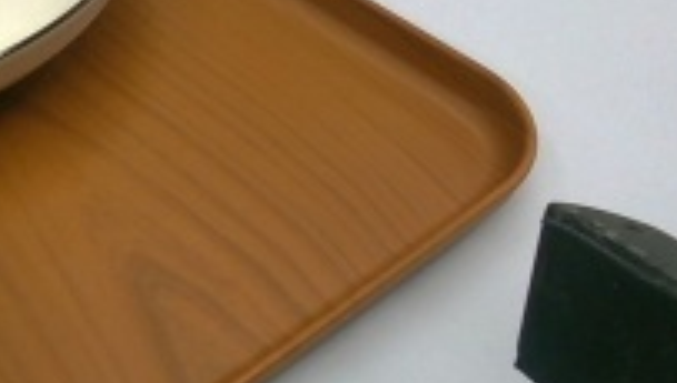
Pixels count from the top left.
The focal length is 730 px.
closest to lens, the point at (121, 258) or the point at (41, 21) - The point at (121, 258).
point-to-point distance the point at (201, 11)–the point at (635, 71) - 15 centimetres.
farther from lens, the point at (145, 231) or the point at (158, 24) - The point at (158, 24).
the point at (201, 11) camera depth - 26 centimetres.
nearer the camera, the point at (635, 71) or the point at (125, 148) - The point at (125, 148).
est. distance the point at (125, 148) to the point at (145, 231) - 3 centimetres.
